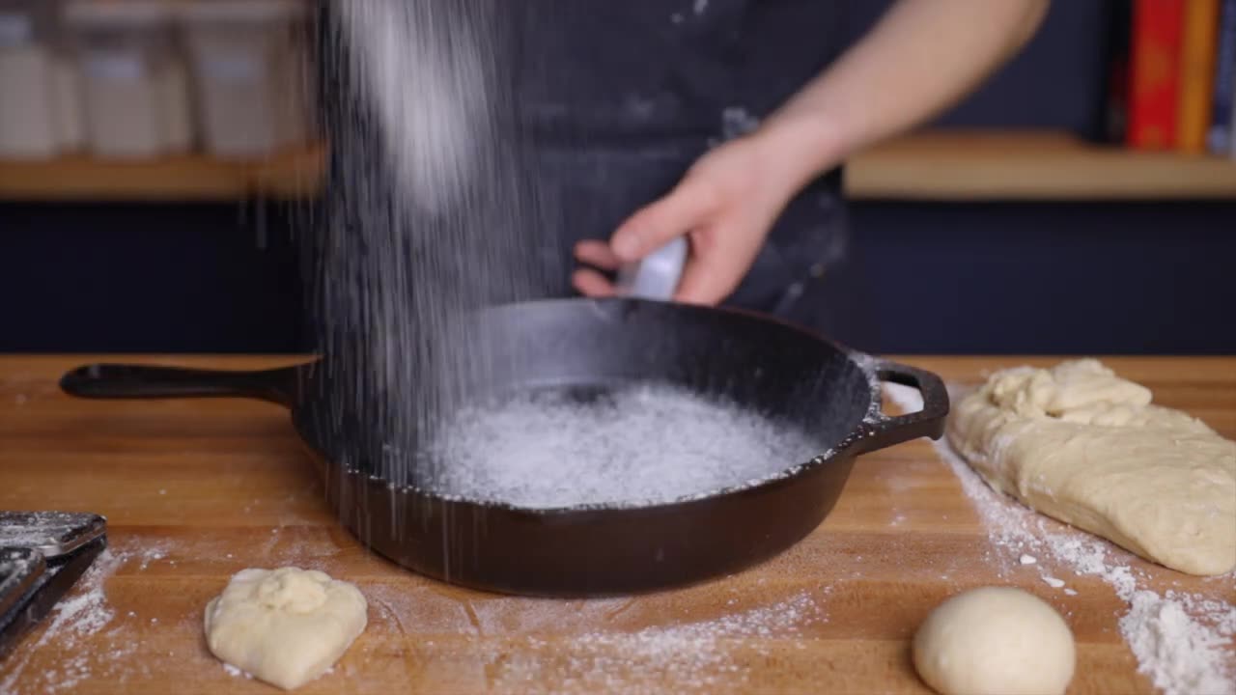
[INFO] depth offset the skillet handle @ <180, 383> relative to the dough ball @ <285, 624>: 6 in
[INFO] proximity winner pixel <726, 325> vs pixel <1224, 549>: pixel <1224, 549>
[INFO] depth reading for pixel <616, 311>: 43 in
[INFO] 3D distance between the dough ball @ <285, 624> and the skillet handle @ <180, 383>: 8 in
